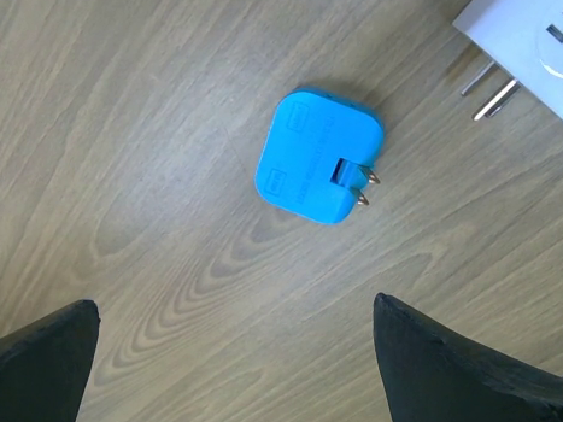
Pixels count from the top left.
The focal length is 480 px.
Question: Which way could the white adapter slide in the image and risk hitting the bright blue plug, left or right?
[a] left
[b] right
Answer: a

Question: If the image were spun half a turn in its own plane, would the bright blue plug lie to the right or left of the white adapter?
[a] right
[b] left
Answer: a

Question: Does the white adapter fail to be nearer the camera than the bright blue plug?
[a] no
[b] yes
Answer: a

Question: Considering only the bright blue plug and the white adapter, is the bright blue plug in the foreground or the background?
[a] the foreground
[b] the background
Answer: b

